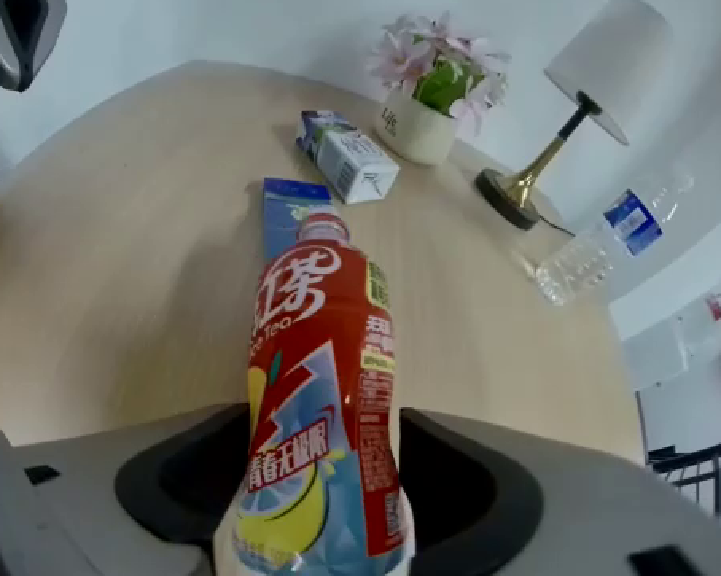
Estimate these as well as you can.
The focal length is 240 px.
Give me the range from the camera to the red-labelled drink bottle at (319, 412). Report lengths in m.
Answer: 0.072
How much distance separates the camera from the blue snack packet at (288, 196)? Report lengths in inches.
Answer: 7.5
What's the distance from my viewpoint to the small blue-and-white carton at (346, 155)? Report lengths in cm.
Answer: 20.6
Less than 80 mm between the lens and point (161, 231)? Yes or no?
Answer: No
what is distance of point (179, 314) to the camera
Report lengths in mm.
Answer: 122
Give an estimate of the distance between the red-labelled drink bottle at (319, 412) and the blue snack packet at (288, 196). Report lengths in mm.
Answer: 174
